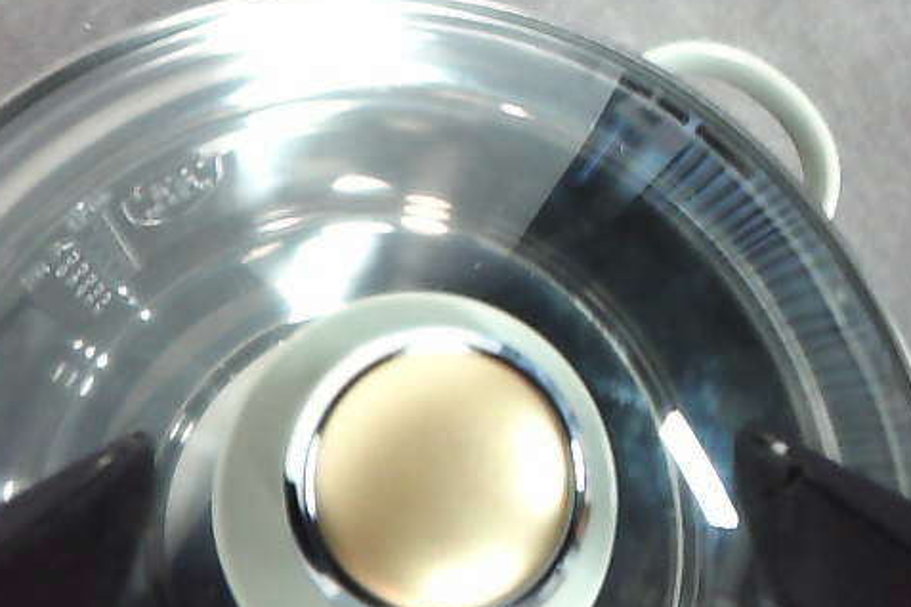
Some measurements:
My fingers vs the side handle at x=789, y=100: how far apart, left to right?
9.1 cm to the right
My fingers vs the knob at x=438, y=487: how far apart, left to right?
0.2 cm to the left
My fingers vs the lid at x=394, y=128: how far apart, left to right?
1.4 cm to the left
fingertips to the side handle at x=789, y=100, forward component along the tool axis only?
~13.0 cm
Distance from the jaw tips to the lid at x=394, y=128 along the approach axis?
~11.6 cm
What's the depth to the knob at x=438, y=487?
~12.8 cm
